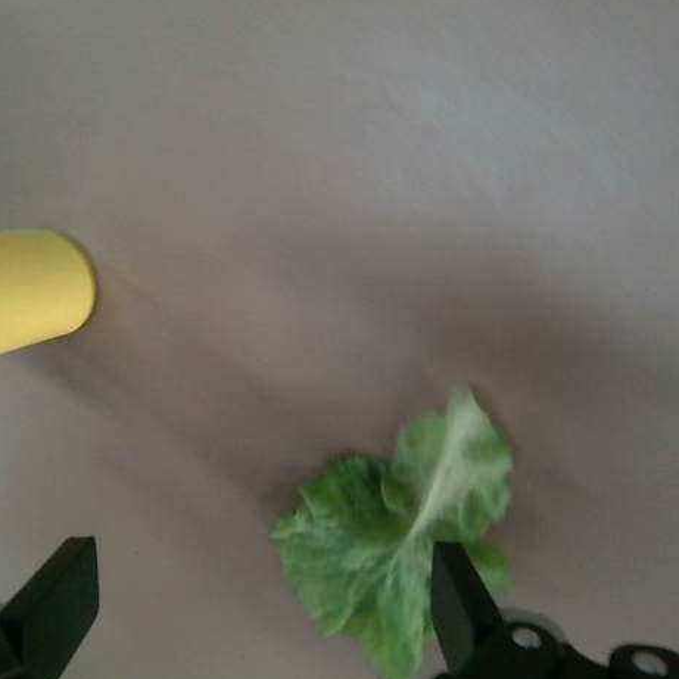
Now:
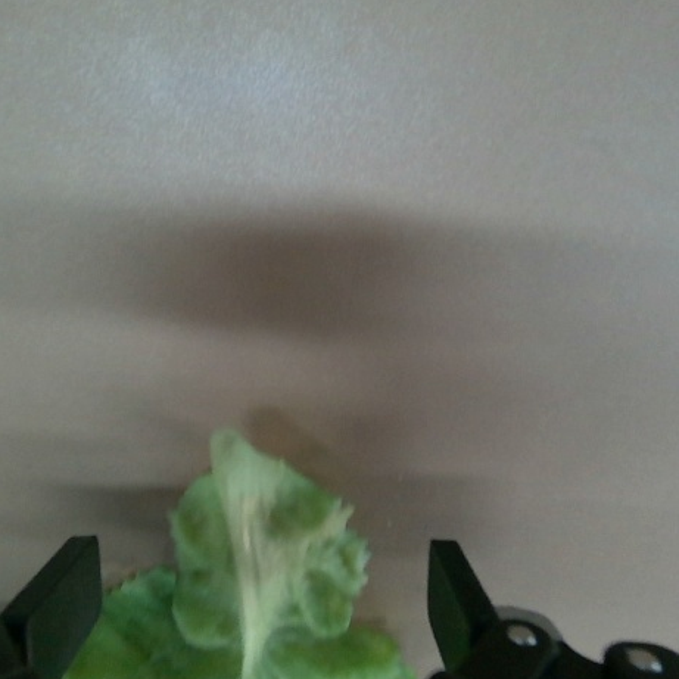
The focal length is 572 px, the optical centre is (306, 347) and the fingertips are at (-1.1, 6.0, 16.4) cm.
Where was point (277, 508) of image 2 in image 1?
[474, 443]
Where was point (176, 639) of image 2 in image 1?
[371, 501]
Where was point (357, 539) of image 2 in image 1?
[506, 484]
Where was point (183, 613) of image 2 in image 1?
[385, 487]
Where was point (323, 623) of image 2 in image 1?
[467, 526]
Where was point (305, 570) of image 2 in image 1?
[470, 489]
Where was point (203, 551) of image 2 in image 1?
[415, 455]
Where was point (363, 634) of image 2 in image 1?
[485, 547]
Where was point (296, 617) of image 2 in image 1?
[453, 515]
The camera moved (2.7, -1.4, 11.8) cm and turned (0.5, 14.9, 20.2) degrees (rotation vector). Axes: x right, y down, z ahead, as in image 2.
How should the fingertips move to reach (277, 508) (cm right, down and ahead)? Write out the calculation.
In image 1: (474, 443)
Lens distortion: small
Corrected for the turn = (474, 443) rotated by (-0.5, -14.9, -20.2) degrees = (346, 408)
Shift in y = 408 - 508 = -100 px
Pixels from centre = 408 - 347 = 61 px
Depth = (focal length * move down - pixels from centre * move ahead) / shift = (572 * (-1.4) - 61 * 11.8) / (-100) = (-800.8 - 719.8) / (-100) = -1520.6 / (-100) = 15.2 cm
Right of the camera = (x - centre x) * depth / focal length = (277 - 306) * 15.2 / 572 = -0.8 cm
Down from the camera = (y - centre y) * depth / focal length = (508 - 347) * 15.2 / 572 = 4.3 cm
Offset = (right, down, depth) - fingertips = (-0.8, 4.3, 15.2) - (-1.1, 6.0, 16.4) = (0.3, -1.7, -1.2) cm
Between the fingers? maybe
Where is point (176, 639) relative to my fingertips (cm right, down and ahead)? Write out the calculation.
In image 1: (371, 501)
Lens distortion: small
Corrected for the turn = (371, 501) rotated by (-0.5, -14.9, -20.2) degrees = (275, 499)
Shift in y = 499 - 639 = -140 px
Pixels from centre = 499 - 347 = 152 px
Depth = (focal length * move down - pixels from centre * move ahead) / shift = (572 * (-1.4) - 152 * 11.8) / (-140) = (-800.8 - 1793.6) / (-140) = -2594.4 / (-140) = 18.5 cm
Right of the camera ≈ -4.3 cm
Down from the camera ≈ 9.6 cm
Offset = (right, down, depth) - fingertips = (-4.3, 9.6, 18.5) - (-1.1, 6.0, 16.4) = (-3.2, 3.6, 2.1) cm
Between the fingers? no
